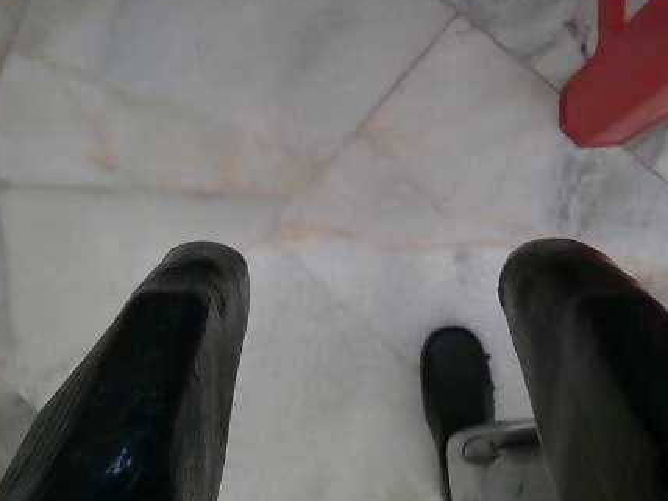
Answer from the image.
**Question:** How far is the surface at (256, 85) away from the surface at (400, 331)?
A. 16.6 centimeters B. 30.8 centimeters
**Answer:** B.

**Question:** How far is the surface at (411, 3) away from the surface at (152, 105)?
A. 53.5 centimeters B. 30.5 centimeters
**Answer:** B.

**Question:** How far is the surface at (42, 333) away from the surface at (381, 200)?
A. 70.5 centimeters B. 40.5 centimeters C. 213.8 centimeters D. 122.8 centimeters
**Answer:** B.

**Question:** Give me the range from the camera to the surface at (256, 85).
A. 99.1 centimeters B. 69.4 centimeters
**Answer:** B.

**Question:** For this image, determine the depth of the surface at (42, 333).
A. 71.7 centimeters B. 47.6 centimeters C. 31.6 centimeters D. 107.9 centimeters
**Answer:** A.

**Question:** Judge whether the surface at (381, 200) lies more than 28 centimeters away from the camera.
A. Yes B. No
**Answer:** A.

